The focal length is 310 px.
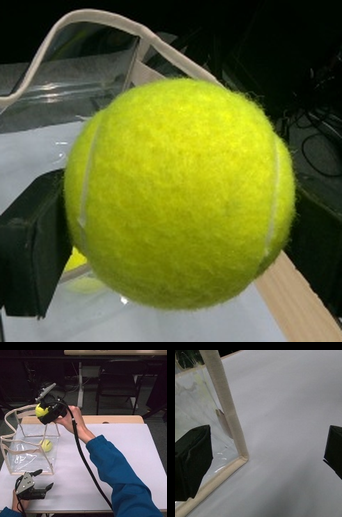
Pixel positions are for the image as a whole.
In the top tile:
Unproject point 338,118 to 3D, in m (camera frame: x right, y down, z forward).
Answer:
(0.951, -0.297, 1.835)

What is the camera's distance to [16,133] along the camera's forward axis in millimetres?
405

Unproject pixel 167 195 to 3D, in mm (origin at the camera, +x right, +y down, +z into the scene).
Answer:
(-1, 5, 66)

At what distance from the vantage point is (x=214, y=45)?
1396 millimetres

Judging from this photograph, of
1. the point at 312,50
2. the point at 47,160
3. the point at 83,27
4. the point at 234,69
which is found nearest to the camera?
the point at 83,27

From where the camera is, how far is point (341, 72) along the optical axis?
1.706 m

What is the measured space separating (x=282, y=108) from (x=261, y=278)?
1.330 metres

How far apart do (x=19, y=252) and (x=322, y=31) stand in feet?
4.741

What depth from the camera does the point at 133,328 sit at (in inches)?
12.95

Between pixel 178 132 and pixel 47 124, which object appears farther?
pixel 47 124

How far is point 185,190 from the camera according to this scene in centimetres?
6.6

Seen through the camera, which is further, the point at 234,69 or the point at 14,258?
the point at 234,69

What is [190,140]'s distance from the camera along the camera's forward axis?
67 mm

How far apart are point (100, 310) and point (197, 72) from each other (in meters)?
0.261

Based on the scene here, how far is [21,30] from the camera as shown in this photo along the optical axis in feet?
3.285

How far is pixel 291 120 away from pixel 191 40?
70.2 cm

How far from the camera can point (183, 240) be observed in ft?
0.221
